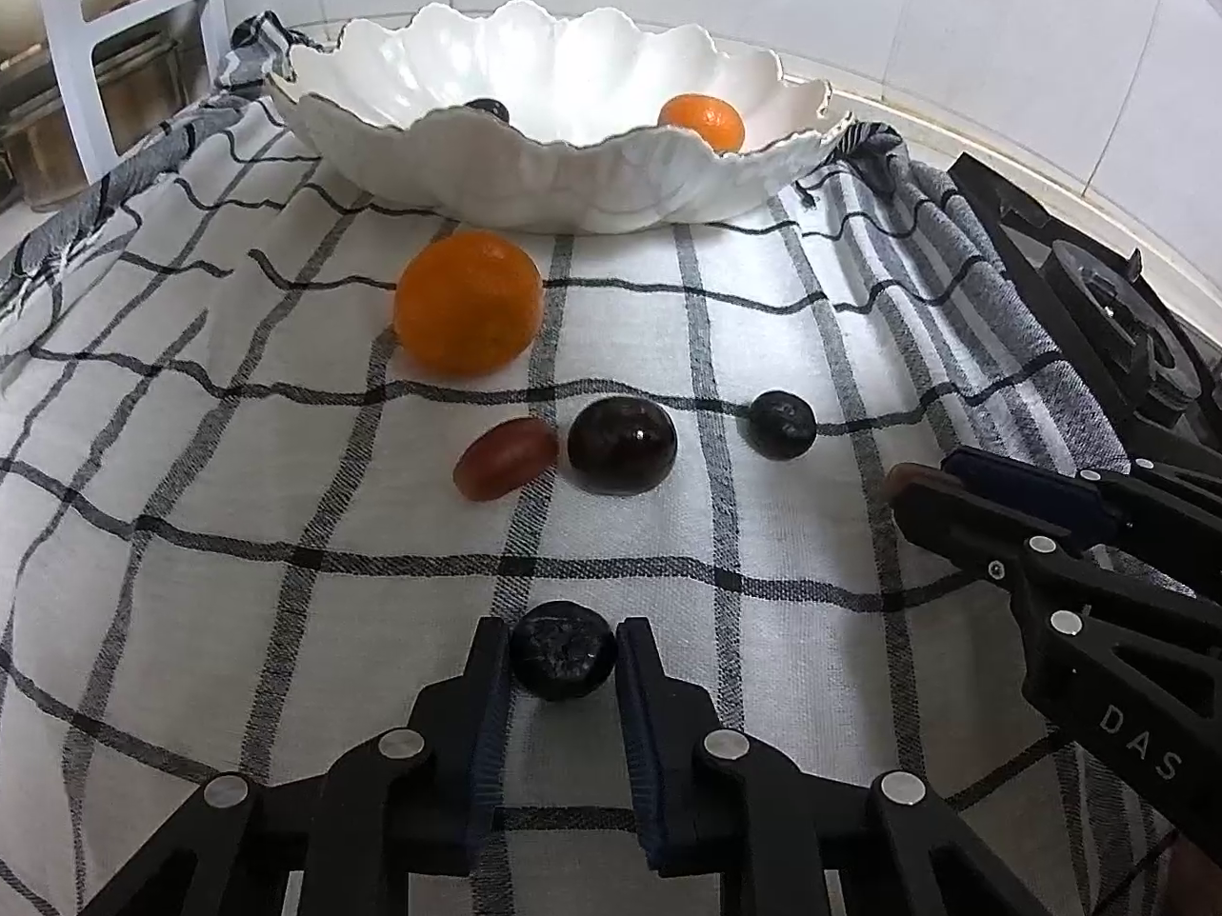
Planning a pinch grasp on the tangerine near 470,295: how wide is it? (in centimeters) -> 4.3 centimeters or so.
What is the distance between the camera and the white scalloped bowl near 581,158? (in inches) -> I'd estimate 6.4 inches.
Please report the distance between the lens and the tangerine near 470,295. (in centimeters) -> Approximately 15.5 centimeters.
